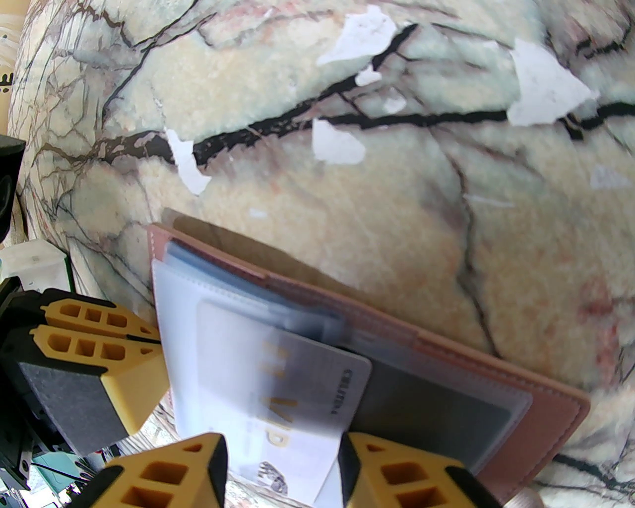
Between the dark card at pixel (437, 416) and the grey-white card at pixel (307, 377), which has the smaller pixel column number, counting from the image's left edge: the grey-white card at pixel (307, 377) or the dark card at pixel (437, 416)?
Answer:
The grey-white card.
Suppose the dark card at pixel (437, 416) is rotated so it points at the grey-white card at pixel (307, 377). Does it then point right or left in the camera's view?
Answer:
Left.
